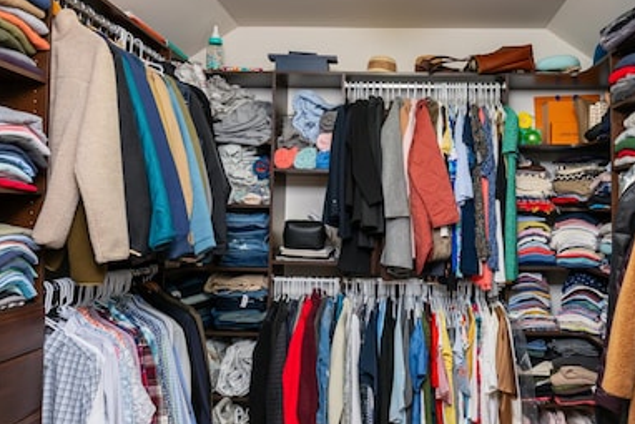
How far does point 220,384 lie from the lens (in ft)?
8.61

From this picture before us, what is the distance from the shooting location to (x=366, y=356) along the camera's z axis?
2.37m

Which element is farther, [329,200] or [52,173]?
[329,200]

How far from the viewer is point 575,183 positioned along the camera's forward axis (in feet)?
8.19

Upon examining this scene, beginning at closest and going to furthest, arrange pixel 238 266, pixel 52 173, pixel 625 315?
pixel 625 315 → pixel 52 173 → pixel 238 266

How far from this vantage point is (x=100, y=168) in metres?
1.59

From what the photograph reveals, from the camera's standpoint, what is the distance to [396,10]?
8.90 feet

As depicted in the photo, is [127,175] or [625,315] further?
[127,175]

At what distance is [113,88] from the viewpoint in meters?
1.68

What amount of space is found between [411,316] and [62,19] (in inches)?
75.5

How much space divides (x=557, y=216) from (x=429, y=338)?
110 centimetres

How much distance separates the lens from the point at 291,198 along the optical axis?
3054 millimetres

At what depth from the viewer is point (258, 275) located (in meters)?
2.78

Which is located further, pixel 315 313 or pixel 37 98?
pixel 315 313

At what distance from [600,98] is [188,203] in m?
2.35

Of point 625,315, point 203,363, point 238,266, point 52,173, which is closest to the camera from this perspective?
point 625,315

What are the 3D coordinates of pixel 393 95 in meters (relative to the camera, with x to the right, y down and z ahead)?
(0.46, -0.68, 2.77)

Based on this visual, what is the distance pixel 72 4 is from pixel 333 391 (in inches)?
76.2

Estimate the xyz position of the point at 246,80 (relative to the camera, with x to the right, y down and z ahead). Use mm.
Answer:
(-389, -765, 2916)

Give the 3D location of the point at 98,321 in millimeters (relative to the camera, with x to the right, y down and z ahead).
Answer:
(-776, 403, 1884)

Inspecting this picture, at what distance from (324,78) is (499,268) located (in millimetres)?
1469

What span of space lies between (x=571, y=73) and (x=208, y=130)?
6.46 feet

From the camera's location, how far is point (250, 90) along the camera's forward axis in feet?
10.0
